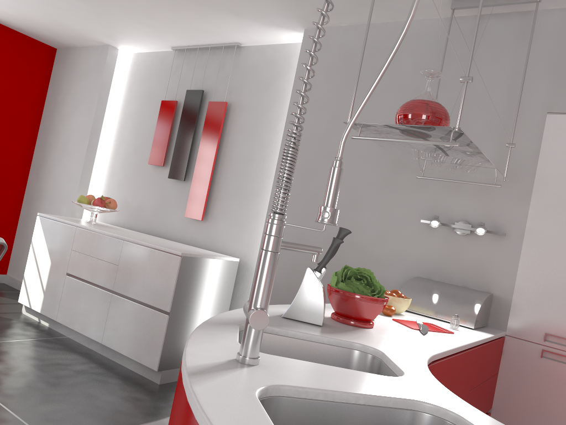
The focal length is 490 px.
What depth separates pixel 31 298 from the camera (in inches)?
162

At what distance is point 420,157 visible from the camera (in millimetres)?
2305

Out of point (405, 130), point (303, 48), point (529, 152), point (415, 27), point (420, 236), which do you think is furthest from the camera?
point (303, 48)

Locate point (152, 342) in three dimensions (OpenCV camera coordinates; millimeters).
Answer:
(-866, 863, 3249)

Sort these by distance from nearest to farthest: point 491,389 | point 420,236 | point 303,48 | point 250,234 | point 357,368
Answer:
point 357,368, point 491,389, point 420,236, point 303,48, point 250,234

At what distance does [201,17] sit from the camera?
3688 mm

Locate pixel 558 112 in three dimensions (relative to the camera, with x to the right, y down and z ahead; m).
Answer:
(1.42, -0.52, 2.52)

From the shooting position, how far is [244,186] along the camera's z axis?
389 cm

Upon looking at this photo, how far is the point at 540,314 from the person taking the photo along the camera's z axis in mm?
2438

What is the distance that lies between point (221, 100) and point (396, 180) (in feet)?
6.12

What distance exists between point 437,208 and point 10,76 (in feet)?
14.8

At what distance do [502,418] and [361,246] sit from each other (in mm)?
1174

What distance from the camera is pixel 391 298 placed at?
7.36 ft

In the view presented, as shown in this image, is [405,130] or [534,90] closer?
[405,130]

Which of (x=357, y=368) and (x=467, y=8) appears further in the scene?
(x=467, y=8)

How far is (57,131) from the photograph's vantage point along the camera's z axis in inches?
202

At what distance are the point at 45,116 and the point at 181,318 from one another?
3252mm

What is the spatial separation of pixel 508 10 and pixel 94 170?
13.1 ft

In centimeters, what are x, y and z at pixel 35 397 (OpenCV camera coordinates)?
(-135, 100, 266)

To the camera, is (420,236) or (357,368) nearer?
(357,368)

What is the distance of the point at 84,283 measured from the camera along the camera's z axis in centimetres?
374

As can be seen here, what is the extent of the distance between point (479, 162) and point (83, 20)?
368 centimetres

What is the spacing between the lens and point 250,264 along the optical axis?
3.74 m
